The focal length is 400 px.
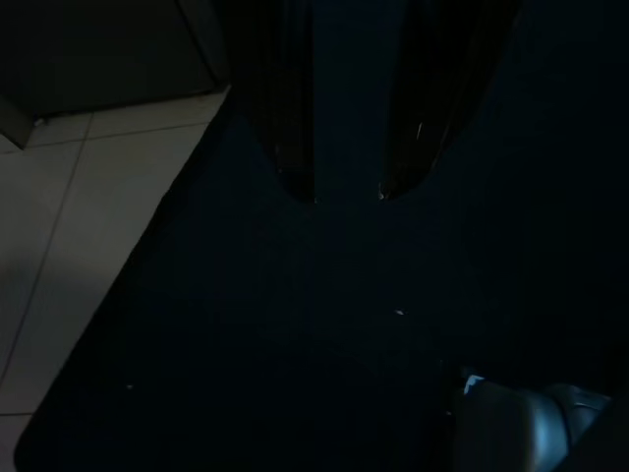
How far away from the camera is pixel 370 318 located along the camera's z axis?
333 mm

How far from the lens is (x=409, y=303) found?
332mm

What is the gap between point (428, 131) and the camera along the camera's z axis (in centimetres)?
7.5

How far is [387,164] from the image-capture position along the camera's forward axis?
0.307ft
